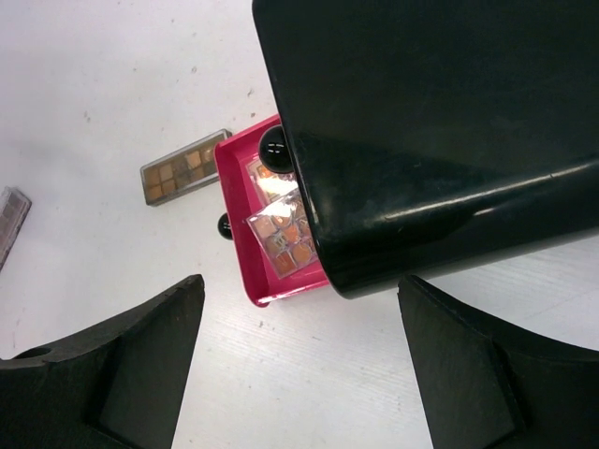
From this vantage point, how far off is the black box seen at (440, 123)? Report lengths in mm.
167
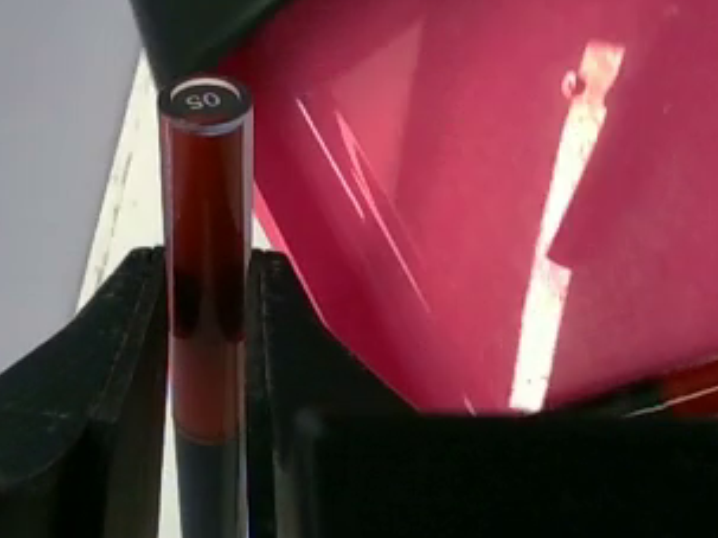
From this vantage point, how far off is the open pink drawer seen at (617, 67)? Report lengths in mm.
228
